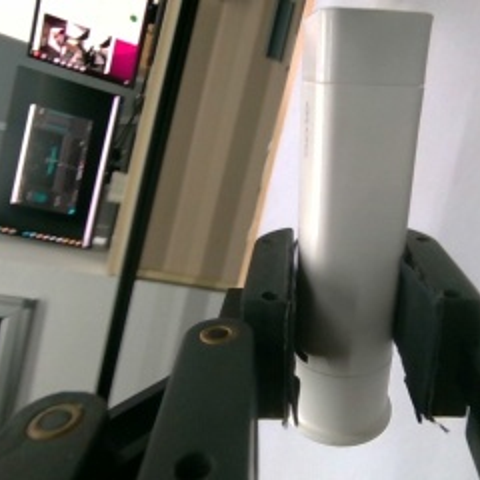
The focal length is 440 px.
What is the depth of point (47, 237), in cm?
170.7
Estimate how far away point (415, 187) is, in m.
0.224
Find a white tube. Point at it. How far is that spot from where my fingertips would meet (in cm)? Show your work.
Where the fingertips would meet: at (333, 269), depth ≈ 11.4 cm
White tube: at (365, 45), depth ≈ 7.3 cm
Forward = object depth - fingertip depth = 7.3 - 11.4 = -4.1 cm
Right of the fingertips ≈ 0.2 cm
Down from the fingertips ≈ -4.0 cm
Straight-line distance = √(forward² + right² + down²) = √((-4.1)² + 0.2² + (-4.0)²) = 5.7 cm
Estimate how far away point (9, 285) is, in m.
1.280
